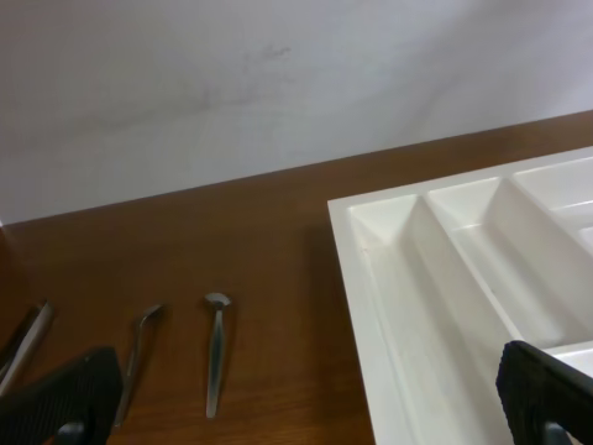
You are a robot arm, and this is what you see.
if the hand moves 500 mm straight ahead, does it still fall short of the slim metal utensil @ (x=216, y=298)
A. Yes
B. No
B
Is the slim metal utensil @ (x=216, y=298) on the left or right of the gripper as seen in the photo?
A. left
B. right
A
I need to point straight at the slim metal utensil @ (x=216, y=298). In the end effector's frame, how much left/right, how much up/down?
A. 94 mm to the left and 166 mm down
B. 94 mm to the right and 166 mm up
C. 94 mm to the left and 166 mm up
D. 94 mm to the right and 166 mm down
A
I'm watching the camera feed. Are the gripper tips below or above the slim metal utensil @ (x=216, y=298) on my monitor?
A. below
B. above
A
